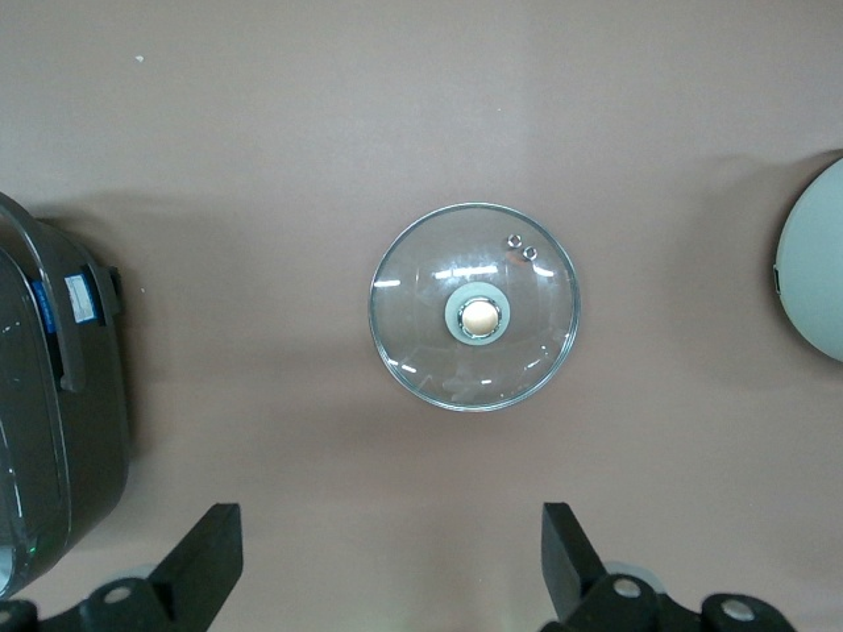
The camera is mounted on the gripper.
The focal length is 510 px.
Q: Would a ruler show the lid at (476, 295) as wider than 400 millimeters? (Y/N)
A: N.
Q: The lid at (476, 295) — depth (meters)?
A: 0.549 meters.
